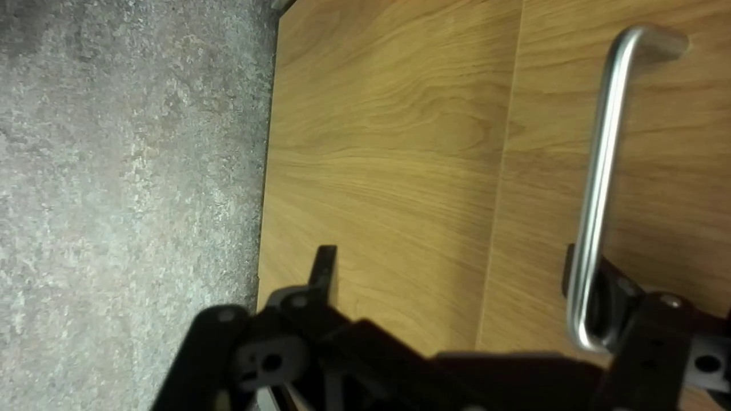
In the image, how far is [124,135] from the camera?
0.73 metres

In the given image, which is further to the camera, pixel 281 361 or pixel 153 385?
pixel 153 385

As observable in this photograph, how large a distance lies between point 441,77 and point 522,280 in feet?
0.49

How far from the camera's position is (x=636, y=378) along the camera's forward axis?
0.08m

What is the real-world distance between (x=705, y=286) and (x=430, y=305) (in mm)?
171

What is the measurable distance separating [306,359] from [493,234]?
0.13 metres

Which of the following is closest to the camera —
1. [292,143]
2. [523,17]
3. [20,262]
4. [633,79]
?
[633,79]

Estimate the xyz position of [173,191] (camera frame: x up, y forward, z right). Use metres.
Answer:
(0.027, 0.782, -0.361)

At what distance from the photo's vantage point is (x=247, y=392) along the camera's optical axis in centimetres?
11.1

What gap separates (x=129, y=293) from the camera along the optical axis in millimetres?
775

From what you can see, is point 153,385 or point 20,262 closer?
point 20,262

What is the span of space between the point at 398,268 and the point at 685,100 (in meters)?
0.22

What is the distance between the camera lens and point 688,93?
137 mm

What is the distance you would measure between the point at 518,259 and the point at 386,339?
0.13m

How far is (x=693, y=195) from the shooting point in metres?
0.14

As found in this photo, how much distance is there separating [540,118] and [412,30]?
16.9 centimetres

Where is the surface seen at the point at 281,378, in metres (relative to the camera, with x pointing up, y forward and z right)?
(-0.049, 0.118, -0.024)

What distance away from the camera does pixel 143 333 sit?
794 millimetres

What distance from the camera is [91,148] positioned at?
2.351ft

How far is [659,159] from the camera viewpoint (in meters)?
0.14

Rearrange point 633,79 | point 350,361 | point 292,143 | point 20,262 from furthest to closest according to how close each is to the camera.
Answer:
point 20,262 > point 292,143 > point 633,79 > point 350,361

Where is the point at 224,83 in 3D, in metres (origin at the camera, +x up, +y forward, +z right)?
(0.234, 0.795, -0.270)

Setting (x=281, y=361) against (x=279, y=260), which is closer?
(x=281, y=361)
